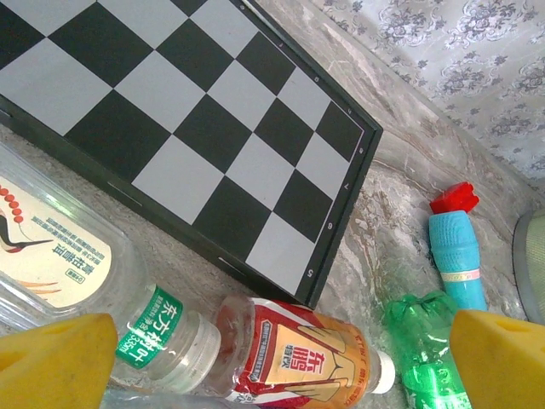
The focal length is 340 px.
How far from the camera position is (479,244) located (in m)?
0.423

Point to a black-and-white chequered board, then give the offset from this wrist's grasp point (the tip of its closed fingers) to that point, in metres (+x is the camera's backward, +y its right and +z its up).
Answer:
(186, 128), offset (-0.111, -0.056, 0.082)

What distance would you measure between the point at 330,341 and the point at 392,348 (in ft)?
0.413

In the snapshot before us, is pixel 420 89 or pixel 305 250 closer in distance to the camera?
pixel 305 250

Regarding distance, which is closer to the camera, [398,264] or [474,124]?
[398,264]

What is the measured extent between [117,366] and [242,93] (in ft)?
0.619

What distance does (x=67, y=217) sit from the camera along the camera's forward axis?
5.72 inches

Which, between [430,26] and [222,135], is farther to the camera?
[430,26]

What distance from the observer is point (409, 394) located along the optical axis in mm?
276

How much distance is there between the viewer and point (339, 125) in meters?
0.277

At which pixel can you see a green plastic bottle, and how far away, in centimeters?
[421, 354], 26.7 centimeters

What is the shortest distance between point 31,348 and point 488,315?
105mm

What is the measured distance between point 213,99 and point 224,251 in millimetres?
100

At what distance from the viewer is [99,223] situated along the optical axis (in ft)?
0.506

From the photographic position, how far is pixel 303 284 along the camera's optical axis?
22.2 cm

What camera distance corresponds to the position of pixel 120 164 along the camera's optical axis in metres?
0.179

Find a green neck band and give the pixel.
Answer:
[157, 328]

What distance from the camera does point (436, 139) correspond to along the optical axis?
1.406 feet

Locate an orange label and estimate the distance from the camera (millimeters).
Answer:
(298,357), 187 millimeters

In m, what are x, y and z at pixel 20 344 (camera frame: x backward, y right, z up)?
(-0.072, -0.056, -0.030)

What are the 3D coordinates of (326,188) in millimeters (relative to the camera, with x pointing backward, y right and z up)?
(-253, 38, 12)
